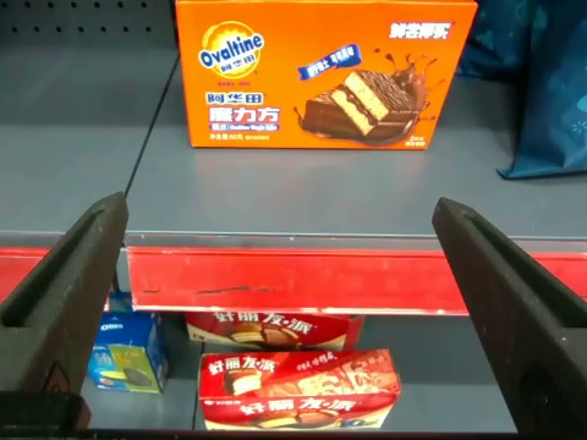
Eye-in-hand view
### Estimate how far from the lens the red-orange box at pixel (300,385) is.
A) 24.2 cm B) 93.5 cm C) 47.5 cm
C) 47.5 cm

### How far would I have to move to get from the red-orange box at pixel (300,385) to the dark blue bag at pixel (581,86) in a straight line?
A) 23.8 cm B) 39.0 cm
B) 39.0 cm

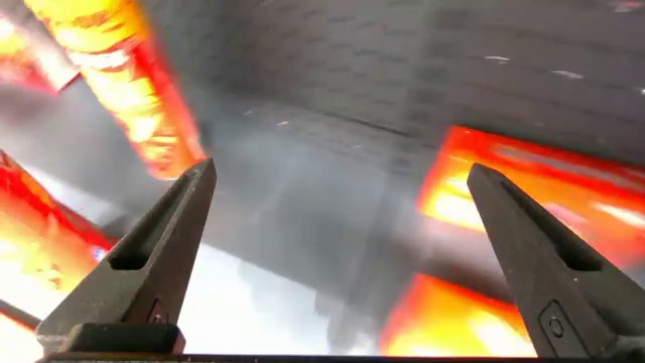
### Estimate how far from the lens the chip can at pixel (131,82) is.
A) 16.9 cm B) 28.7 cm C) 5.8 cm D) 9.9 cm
B) 28.7 cm

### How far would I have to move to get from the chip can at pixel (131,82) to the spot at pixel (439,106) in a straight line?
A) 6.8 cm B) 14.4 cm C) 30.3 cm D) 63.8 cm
C) 30.3 cm

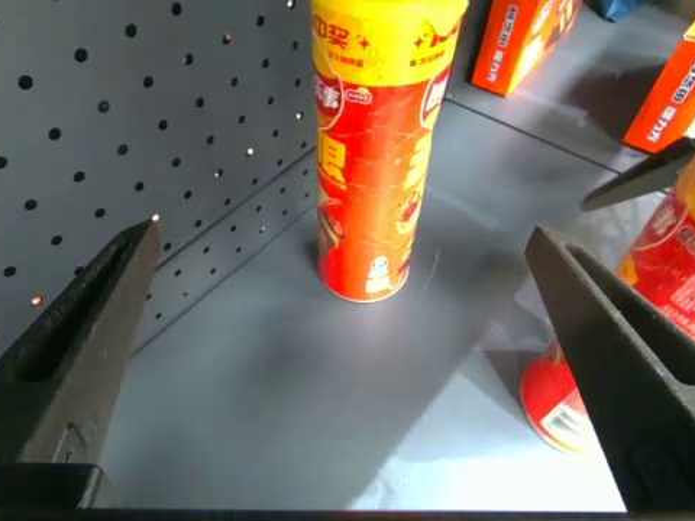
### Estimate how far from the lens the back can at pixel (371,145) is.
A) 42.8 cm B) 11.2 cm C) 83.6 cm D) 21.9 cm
D) 21.9 cm

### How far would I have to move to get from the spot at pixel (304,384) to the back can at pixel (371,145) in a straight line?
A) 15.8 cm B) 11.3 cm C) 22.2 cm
A) 15.8 cm

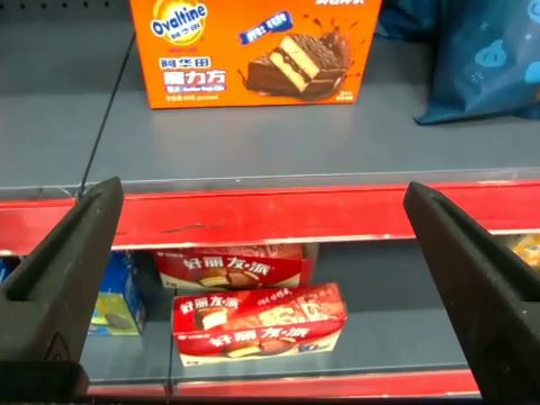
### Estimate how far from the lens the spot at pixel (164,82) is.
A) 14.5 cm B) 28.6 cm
B) 28.6 cm

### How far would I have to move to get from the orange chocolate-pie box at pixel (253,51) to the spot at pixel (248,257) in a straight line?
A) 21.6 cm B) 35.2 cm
B) 35.2 cm

